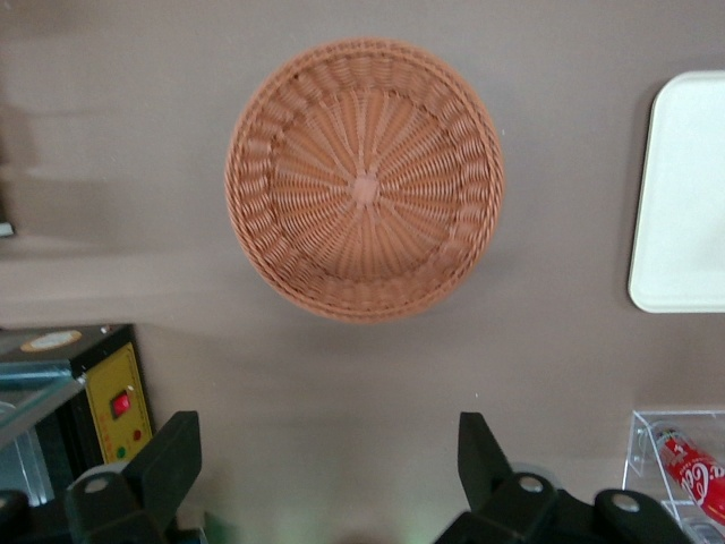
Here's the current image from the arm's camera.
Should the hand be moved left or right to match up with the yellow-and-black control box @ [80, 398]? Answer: left
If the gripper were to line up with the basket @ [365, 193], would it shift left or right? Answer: right
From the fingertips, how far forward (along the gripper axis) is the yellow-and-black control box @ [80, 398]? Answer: 11.4 inches
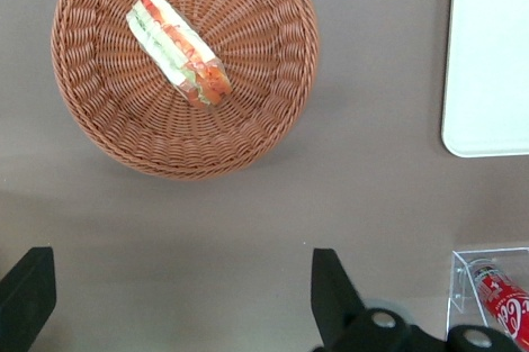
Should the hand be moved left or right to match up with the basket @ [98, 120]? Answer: left
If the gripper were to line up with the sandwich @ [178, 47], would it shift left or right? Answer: left
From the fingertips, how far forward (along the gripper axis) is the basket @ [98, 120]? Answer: 13.6 inches
